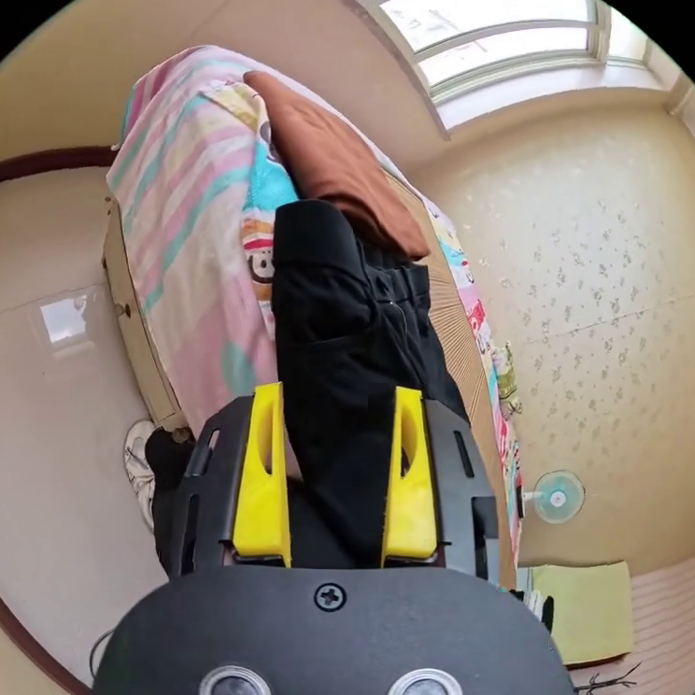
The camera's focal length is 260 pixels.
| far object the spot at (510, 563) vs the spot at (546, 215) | spot at (546, 215) |
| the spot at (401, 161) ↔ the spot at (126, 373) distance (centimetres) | 219 |
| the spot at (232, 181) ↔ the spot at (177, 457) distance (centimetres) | 59 |
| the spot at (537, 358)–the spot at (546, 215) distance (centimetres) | 111 |
